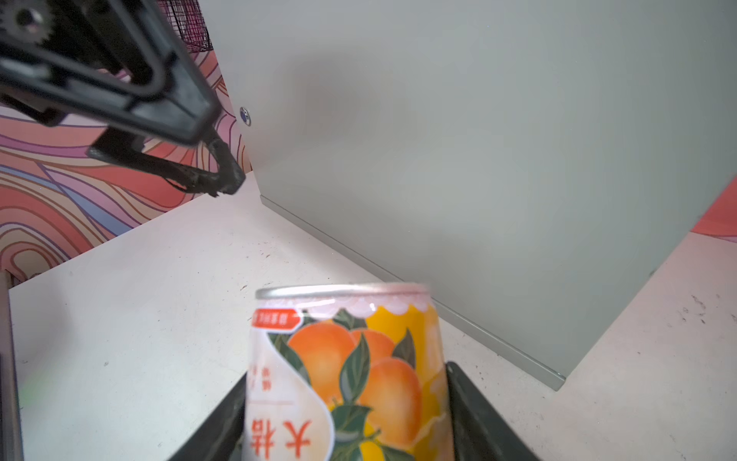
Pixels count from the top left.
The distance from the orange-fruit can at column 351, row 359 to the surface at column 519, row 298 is 22 centimeters.
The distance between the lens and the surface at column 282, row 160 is 41 centimeters.
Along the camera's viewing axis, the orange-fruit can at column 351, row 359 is 6 centimeters out.
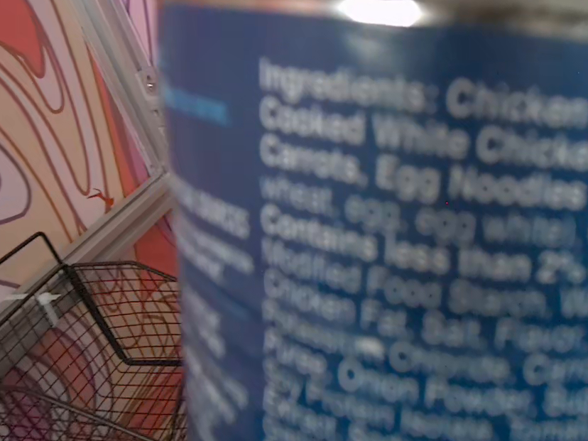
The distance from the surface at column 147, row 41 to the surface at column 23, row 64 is 13 centimeters.
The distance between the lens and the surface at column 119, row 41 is 58 centimeters.
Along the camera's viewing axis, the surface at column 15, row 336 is 46 centimeters out.
